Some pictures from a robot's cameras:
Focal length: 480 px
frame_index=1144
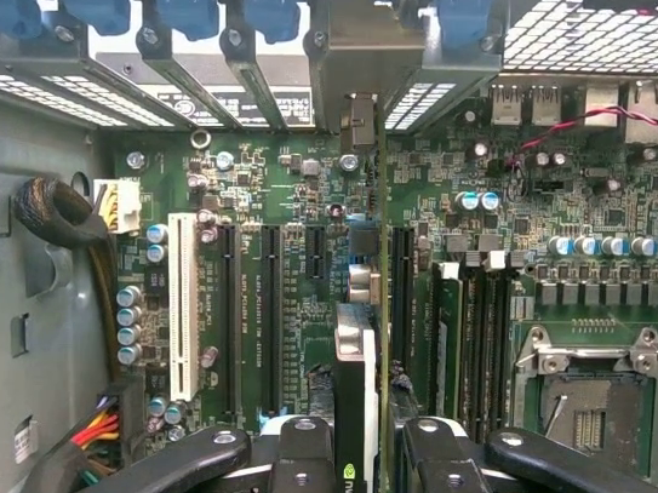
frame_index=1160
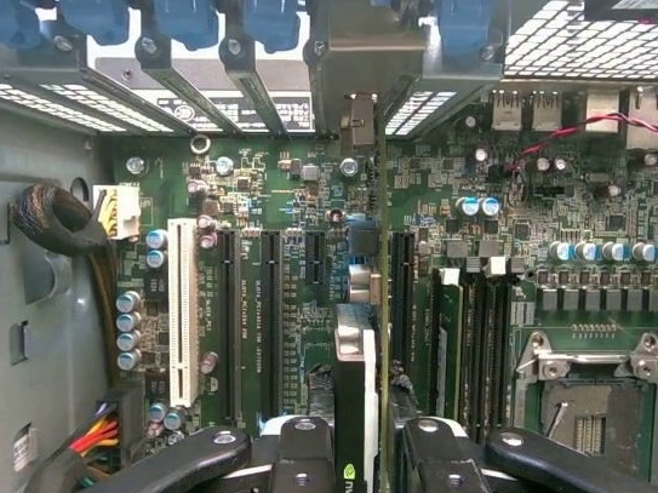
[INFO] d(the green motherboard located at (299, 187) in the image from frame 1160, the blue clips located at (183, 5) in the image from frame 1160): 12.9 cm
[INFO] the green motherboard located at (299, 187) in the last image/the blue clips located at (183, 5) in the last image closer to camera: the blue clips
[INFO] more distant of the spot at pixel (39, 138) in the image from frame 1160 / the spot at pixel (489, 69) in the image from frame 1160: the spot at pixel (39, 138) in the image from frame 1160
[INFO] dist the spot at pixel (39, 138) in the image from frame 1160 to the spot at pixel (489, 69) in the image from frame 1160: 16.0 cm
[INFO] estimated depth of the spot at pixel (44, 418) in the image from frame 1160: 18.5 cm
